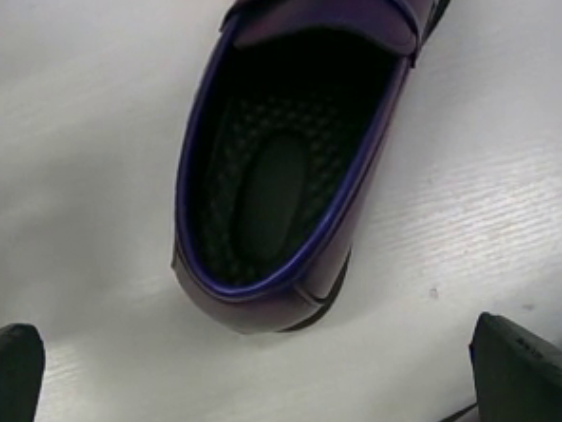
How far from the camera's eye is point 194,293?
0.29m

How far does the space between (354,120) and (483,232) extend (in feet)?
0.28

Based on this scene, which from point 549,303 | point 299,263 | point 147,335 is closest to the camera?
point 299,263

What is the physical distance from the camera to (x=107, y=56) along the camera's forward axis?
0.41 m

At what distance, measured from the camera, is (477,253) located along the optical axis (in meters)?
0.37

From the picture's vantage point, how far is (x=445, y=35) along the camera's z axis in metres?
0.39

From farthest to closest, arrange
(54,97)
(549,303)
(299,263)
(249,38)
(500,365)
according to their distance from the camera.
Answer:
1. (54,97)
2. (549,303)
3. (249,38)
4. (299,263)
5. (500,365)

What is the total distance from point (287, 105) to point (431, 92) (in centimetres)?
7.7

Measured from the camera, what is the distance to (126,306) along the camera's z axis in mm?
390

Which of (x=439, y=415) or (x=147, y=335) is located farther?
(x=147, y=335)

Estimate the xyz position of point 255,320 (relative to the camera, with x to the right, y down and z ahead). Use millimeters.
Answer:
(-10, 44, 299)

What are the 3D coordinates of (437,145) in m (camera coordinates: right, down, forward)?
(0.078, -0.033, 0.378)

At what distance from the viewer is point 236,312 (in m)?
0.29

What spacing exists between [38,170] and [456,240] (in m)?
0.23

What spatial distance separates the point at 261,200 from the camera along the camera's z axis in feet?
1.14

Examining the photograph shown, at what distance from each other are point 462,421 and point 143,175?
0.668ft

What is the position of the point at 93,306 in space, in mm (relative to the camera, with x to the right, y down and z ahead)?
(-98, 51, 393)

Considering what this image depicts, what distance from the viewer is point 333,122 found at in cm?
35.5

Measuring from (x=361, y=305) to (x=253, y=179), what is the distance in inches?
3.29

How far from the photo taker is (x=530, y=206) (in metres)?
0.37

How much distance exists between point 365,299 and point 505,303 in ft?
0.22

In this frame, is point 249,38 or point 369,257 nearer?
point 249,38

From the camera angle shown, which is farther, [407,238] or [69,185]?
[69,185]
